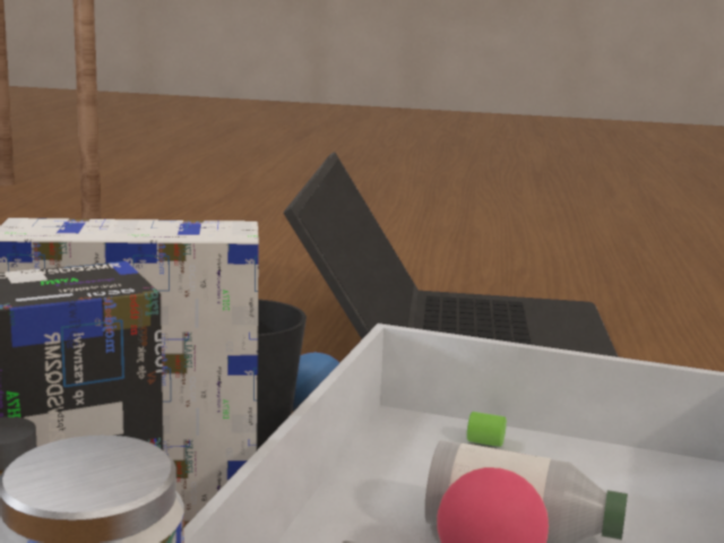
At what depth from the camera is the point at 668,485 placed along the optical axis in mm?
733

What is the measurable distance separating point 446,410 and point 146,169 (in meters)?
1.219

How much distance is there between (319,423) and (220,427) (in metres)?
0.080

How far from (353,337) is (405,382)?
19.3 centimetres

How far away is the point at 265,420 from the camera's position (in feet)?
2.422

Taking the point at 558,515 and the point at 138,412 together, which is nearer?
the point at 138,412

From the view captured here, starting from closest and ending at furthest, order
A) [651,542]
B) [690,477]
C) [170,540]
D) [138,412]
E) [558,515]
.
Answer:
[170,540], [138,412], [558,515], [651,542], [690,477]

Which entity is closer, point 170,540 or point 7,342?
point 170,540

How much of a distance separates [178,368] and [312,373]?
18.7 cm

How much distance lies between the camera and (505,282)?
1249 mm

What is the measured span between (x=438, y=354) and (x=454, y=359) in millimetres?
14

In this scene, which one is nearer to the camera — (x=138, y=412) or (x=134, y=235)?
(x=138, y=412)

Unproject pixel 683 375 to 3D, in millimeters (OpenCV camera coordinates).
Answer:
(253, 81, 767)

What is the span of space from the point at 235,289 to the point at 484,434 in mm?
264

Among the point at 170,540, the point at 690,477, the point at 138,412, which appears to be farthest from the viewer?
the point at 690,477

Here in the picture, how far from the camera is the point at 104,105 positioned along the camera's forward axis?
284.0cm

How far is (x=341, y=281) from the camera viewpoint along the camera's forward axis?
85.4cm

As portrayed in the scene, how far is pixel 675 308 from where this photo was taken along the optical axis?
1.172 metres

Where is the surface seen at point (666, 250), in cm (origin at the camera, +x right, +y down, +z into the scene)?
(45.1, -3.1, 144.4)

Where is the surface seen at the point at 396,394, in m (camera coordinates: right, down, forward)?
(0.030, 0.106, 0.846)

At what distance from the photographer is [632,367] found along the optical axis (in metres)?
0.777

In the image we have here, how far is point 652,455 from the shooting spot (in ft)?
2.562

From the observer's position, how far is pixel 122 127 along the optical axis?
2.437 meters
